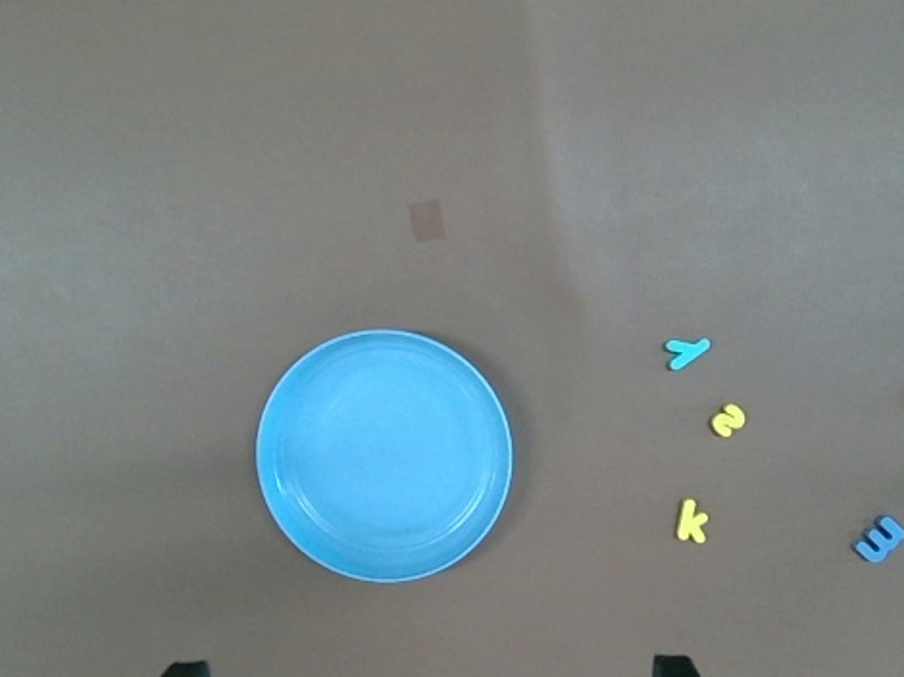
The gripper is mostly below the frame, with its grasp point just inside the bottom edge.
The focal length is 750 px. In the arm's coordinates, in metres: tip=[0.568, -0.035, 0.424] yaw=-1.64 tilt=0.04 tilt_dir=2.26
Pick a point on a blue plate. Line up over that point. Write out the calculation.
Blue plate: pixel (383, 456)
Spot straight below the gripper: (486, 408)
Error right in the picture ≈ -0.084 m
Error up in the picture ≈ -0.039 m
Picture right, in the arm's axes = (cos(yaw), sin(yaw)) = (cos(-1.64), sin(-1.64)) = (-0.069, -0.998)
Picture up, in the arm's axes = (-sin(yaw), cos(yaw)) = (0.998, -0.069)
Move = error right × picture right + error up × picture up = -0.084 × (-0.069, -0.998) + (-0.039) × (0.998, -0.069) = (-0.033, 0.087) m
Target = tip + move = (0.568, -0.035) + (-0.033, 0.087) = (0.535, 0.052) m
Distance to move = √((-0.033)² + 0.087²) = 0.093 m
Lined up to begin with (within 0.02 m)? 0.093 ≥ 0.02, so no
